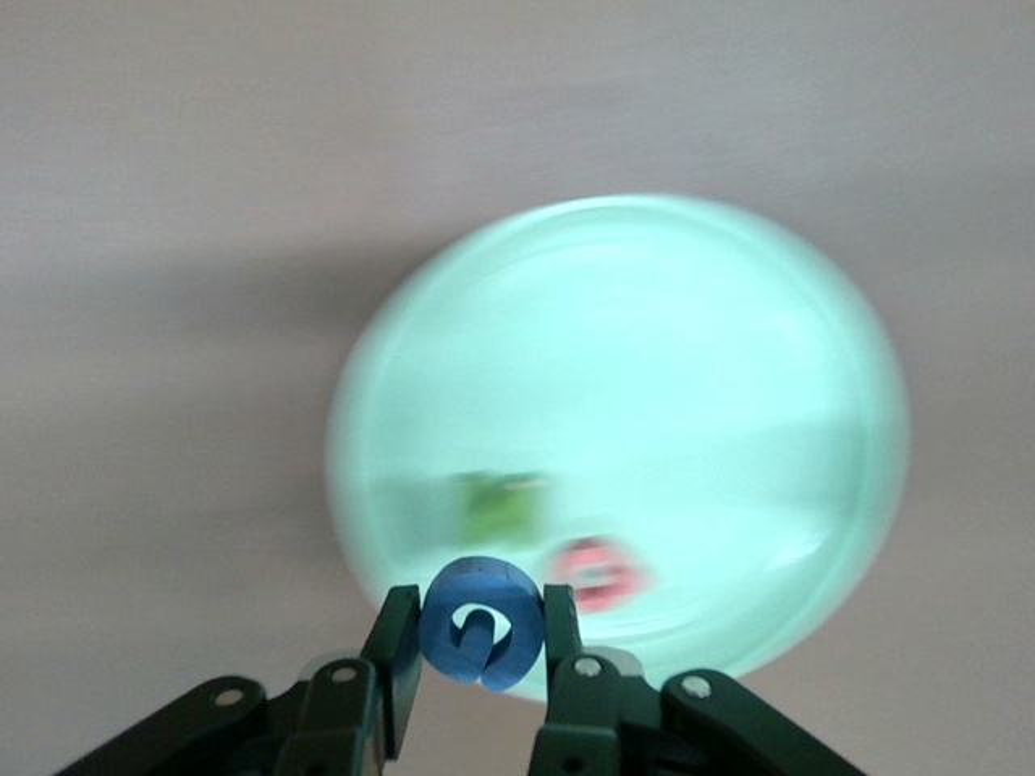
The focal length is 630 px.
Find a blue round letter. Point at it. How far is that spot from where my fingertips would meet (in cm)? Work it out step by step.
Where the fingertips would meet: pixel (479, 618), depth ~ 16.4 cm
Blue round letter: pixel (479, 623), depth ~ 15.1 cm
Ahead = object depth - fingertip depth = 15.1 - 16.4 = -1.3 cm
Right of the fingertips ~ 0.1 cm
Down from the fingertips ~ -0.4 cm
Straight-line distance = sqrt(ahead**2 + right**2 + down**2) = sqrt((-1.3)**2 + 0.1**2 + (-0.4)**2) = 1.4 cm
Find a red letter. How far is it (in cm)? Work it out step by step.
Pixel: (595, 573)
Opposite edges: (572, 541), (620, 600)
Span in pixels = sqrt((620 - 572)**2 + (600 - 541)**2) = 76 px
Physical span ~ 3.3 cm
Depth = focal length * physical span / span in pixels = 630 * 3.3 / 76 = 27.4 cm
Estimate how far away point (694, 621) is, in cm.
26.0
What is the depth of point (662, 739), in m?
0.104
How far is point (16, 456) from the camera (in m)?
0.250
